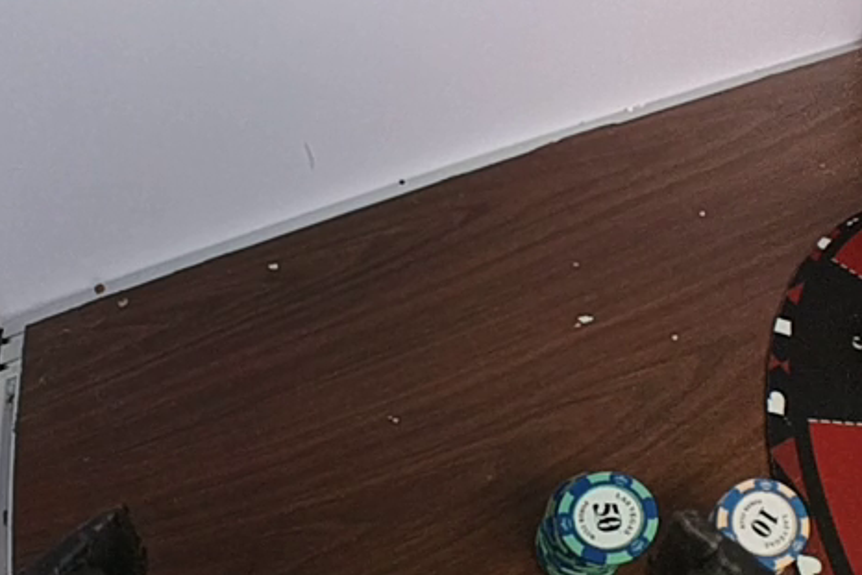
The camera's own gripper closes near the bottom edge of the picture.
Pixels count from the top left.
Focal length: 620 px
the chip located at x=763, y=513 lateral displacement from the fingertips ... Right 143 mm.
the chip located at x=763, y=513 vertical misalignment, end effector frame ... Down 93 mm.
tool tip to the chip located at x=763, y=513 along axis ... 73 mm.
